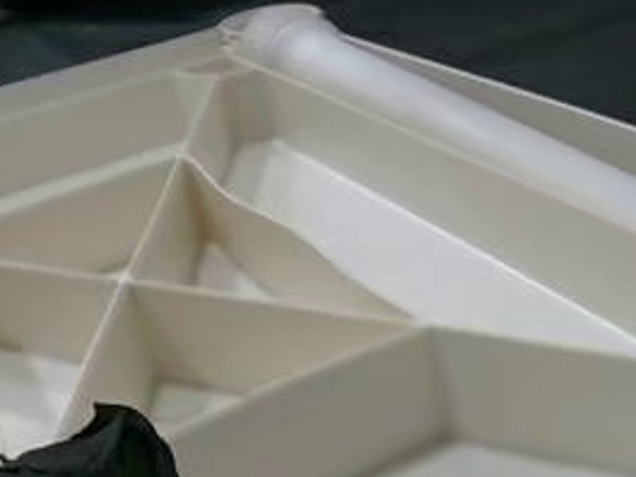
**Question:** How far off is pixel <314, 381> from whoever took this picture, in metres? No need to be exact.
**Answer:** approx. 0.23 m

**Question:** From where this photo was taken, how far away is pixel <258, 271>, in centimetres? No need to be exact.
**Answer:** approx. 33 cm

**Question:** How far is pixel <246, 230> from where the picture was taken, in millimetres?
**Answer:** approx. 335 mm

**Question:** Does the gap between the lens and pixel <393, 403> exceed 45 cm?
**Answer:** nope

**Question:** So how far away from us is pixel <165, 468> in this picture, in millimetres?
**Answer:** approx. 97 mm

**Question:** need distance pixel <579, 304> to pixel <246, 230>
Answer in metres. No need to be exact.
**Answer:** approx. 0.11 m

